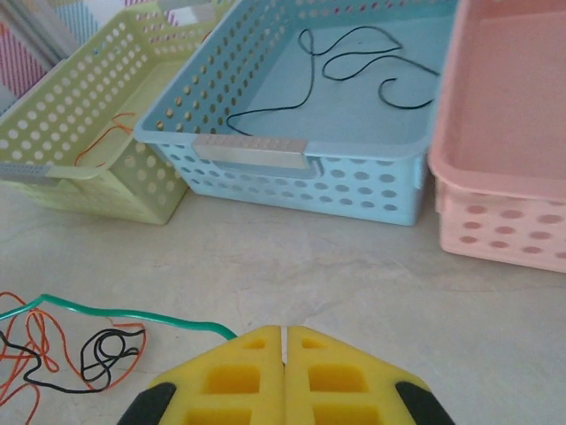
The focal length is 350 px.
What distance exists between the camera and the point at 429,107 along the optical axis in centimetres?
29.2

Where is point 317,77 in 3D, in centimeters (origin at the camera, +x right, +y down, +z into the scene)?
(4.0, -14.4, 36.7)

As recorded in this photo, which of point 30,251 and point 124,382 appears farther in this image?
point 30,251

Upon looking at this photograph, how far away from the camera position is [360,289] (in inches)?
8.73

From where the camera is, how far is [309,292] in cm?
23.1

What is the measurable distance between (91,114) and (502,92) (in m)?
0.445

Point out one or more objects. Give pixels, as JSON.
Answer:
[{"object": "black wire", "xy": [354, 53]}, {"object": "green cable", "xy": [115, 312]}]

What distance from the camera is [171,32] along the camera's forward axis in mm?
464

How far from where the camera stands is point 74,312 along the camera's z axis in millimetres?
285

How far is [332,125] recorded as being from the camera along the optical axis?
12.45 inches

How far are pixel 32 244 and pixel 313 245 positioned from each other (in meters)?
0.299

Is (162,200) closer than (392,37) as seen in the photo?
Yes

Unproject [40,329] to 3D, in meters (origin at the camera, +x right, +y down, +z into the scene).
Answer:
(-0.197, 0.096, 0.284)

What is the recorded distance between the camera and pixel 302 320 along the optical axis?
221 millimetres

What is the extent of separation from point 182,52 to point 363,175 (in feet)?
1.288

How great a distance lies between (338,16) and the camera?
0.404 metres

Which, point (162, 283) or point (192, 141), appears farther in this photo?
point (162, 283)

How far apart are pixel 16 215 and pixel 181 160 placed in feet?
0.878
